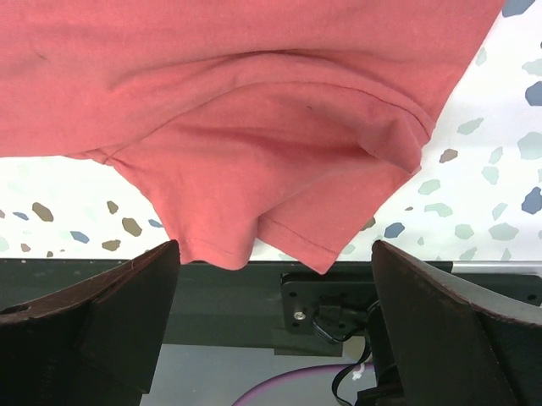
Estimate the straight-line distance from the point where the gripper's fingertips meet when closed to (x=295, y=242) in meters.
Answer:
0.100

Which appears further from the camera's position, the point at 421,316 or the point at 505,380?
the point at 421,316

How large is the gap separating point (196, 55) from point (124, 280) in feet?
0.436

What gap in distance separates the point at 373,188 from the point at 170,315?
0.219 m

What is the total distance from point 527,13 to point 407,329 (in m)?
0.159

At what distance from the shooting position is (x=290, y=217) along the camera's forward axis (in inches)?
9.33

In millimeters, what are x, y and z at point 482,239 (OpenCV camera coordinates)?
(146, 23, 236)

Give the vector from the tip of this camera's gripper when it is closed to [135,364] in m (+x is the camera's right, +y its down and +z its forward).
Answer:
(-0.043, 0.031, -0.047)

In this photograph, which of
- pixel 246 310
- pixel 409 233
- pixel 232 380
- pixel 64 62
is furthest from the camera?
pixel 232 380

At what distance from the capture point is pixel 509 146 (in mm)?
194

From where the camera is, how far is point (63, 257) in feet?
0.932

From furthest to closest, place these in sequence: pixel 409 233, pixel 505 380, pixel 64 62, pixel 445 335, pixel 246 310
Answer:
pixel 246 310, pixel 409 233, pixel 64 62, pixel 445 335, pixel 505 380

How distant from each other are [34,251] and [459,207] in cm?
33.9

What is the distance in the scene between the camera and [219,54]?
0.583ft

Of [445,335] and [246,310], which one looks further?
[246,310]

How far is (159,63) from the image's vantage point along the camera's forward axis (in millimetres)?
183

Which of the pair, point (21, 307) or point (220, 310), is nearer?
point (21, 307)

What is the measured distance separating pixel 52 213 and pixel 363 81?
24.6cm

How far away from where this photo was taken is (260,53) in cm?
17.7

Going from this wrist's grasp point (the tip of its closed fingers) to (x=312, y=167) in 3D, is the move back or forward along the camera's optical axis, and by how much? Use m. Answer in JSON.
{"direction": "forward", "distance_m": 0.058}

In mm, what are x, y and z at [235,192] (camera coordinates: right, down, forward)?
(-29, -11, 229)

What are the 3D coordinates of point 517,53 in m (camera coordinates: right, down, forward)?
(0.121, -0.078, 0.166)

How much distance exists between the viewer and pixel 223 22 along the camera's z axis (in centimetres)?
16.9

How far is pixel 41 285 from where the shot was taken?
30.4 cm

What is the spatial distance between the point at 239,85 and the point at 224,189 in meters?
0.072

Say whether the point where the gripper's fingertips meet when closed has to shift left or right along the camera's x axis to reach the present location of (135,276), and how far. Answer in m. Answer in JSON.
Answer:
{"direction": "left", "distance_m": 0.043}

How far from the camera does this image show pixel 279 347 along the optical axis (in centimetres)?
32.4
